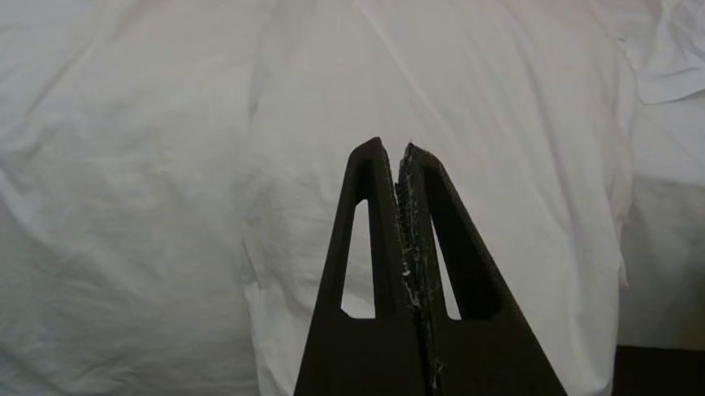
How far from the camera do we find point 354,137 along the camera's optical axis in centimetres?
42.2

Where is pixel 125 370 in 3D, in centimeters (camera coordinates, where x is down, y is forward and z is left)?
(17.2, 53.4, 22.8)

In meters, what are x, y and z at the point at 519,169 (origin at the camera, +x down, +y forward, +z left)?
(-0.024, 0.423, -0.134)

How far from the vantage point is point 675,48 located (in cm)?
54.5

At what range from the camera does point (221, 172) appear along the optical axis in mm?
457

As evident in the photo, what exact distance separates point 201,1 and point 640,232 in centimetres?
53.7

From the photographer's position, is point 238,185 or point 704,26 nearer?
point 238,185

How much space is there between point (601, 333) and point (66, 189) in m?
0.47

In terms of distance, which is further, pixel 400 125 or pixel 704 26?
pixel 704 26

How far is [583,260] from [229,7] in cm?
46.7

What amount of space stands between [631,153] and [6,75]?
0.58 metres

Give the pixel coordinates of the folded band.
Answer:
[455, 67]

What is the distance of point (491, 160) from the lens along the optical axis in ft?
1.38

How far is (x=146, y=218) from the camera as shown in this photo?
0.47 m

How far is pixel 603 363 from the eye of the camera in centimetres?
41.2

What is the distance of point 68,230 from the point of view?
47.5cm

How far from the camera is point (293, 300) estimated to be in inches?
17.07
